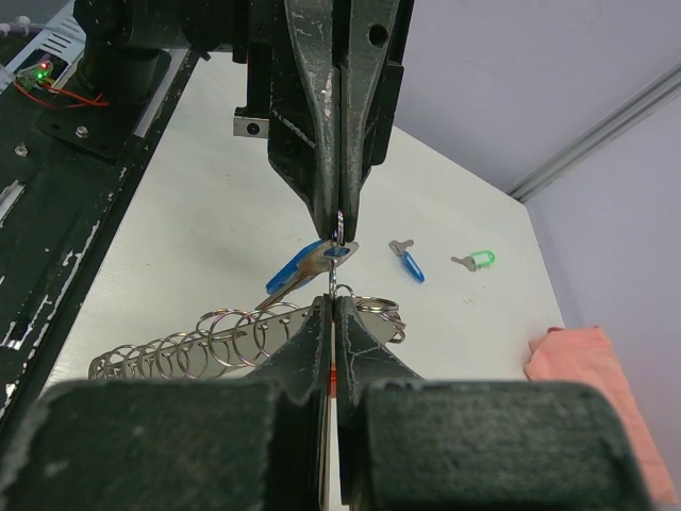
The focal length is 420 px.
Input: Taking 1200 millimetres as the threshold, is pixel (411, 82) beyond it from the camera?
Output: no
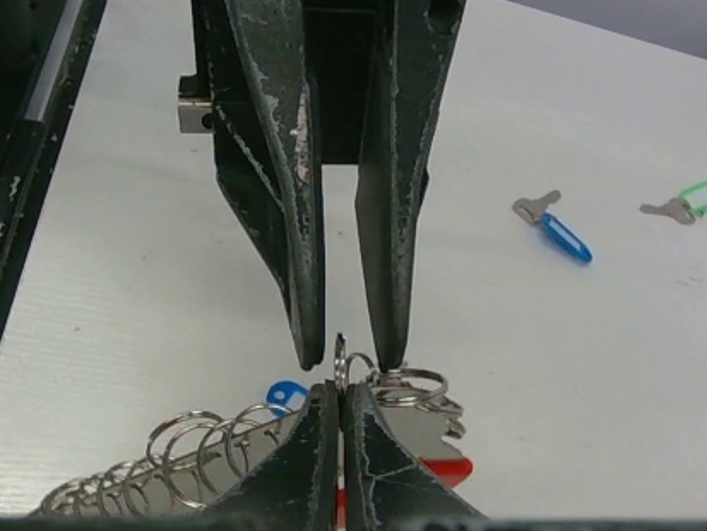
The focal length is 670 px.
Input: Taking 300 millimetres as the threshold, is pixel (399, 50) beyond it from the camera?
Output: no
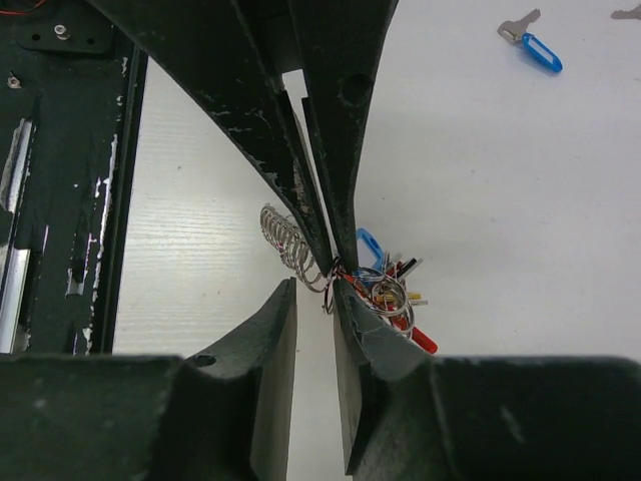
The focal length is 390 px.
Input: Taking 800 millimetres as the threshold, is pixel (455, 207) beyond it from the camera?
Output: no
